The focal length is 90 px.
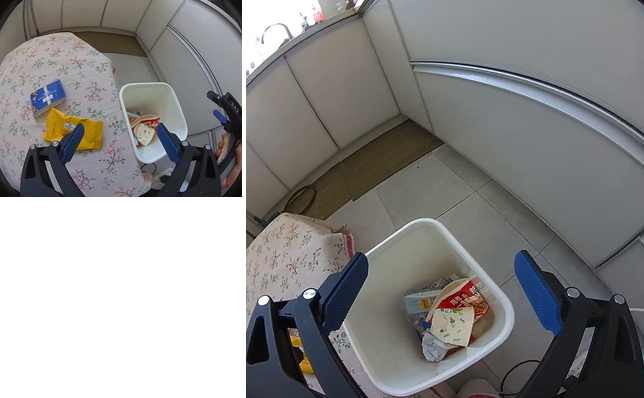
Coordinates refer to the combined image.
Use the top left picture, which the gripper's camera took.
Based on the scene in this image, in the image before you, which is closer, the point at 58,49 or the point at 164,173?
the point at 58,49

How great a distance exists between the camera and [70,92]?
204mm

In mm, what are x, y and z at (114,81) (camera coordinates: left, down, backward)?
(19, -50, -264)

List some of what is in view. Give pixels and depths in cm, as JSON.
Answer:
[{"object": "brown mat", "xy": [108, 42], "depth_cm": 75.6}, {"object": "white trash bin", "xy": [178, 109], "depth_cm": 29.5}, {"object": "red noodle cup", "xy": [149, 121], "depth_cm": 39.7}, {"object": "blue box", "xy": [46, 96], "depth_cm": 16.1}, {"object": "floral tablecloth", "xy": [60, 63], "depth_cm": 22.7}, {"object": "yellow packet", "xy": [60, 122], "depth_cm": 15.6}]

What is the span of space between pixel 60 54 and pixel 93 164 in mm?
332

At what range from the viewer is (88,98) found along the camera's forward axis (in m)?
0.212

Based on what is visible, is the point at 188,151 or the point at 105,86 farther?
the point at 105,86

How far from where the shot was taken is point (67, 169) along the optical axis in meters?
0.130

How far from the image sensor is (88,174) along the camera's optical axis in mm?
140

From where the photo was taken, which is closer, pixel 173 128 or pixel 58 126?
pixel 58 126

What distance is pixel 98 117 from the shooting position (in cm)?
20.2

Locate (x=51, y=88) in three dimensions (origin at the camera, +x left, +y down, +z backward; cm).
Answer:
(16.1, -2.5, -17.3)

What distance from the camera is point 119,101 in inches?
9.32

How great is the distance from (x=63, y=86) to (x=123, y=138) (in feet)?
0.642

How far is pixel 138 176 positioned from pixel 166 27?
83.7 cm

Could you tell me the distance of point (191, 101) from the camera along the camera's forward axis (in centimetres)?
42.7

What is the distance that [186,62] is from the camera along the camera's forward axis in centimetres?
42.0

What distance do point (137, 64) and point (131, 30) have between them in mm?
501
